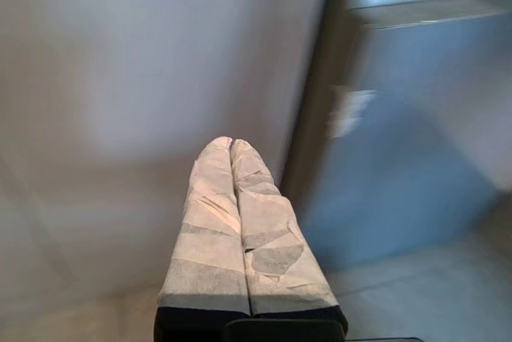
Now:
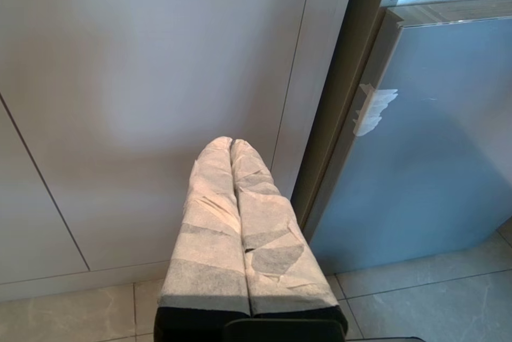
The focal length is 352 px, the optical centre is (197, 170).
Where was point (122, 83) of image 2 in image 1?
[97, 93]
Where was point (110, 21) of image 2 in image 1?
[82, 30]
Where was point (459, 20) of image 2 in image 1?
[427, 21]
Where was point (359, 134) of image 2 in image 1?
[337, 135]
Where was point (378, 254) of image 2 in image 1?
[362, 252]
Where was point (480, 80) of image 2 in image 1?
[451, 78]
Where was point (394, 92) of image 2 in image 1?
[371, 92]
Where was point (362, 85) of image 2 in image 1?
[339, 87]
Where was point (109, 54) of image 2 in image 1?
[83, 64]
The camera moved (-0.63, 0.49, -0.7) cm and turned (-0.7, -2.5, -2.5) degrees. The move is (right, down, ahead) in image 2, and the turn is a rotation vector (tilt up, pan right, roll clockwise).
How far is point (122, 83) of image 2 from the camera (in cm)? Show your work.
Match in image 1: (97, 93)
Lens distortion: small
Corrected for the turn = (97, 93) rotated by (0.7, 2.5, 2.5) degrees = (117, 85)
Parallax in x = 117 − 122 = -5 px, too small to triangulate
Depth by eye ≈ 53.2 cm
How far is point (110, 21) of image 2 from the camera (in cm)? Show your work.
Match in image 1: (82, 30)
Lens distortion: small
Corrected for the turn = (82, 30) rotated by (0.7, 2.5, 2.5) degrees = (104, 22)
Parallax in x = 104 − 110 = -6 px, too small to triangulate
Depth by eye ≈ 45.9 cm
